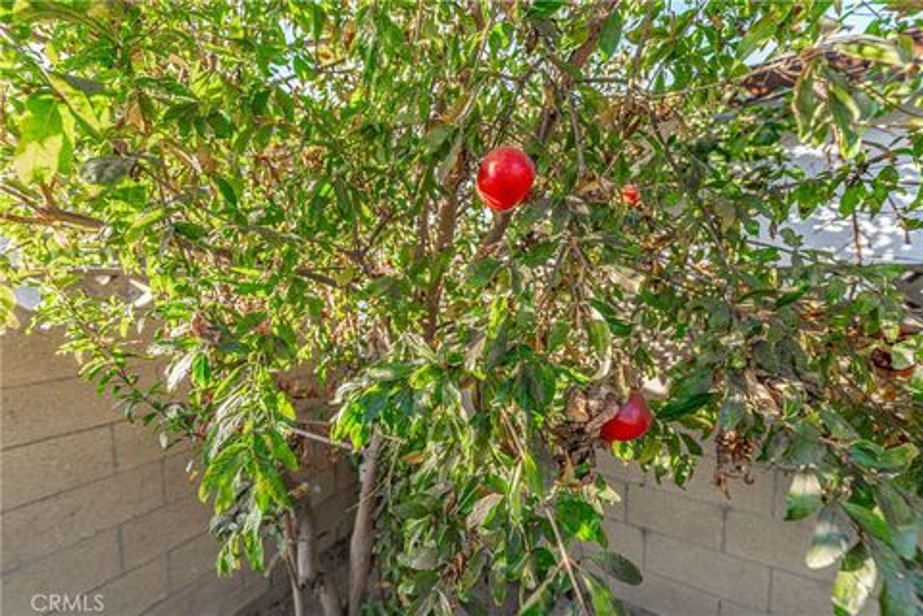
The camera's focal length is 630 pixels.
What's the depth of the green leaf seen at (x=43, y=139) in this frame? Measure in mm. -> about 584 millimeters
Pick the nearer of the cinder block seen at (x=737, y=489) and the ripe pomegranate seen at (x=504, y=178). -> the ripe pomegranate
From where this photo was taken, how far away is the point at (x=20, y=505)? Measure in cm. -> about 138 centimeters
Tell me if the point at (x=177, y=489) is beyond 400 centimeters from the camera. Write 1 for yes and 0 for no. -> 0
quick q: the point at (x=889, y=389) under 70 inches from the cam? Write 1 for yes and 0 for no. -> 1
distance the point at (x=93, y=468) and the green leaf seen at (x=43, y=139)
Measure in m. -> about 1.19 meters
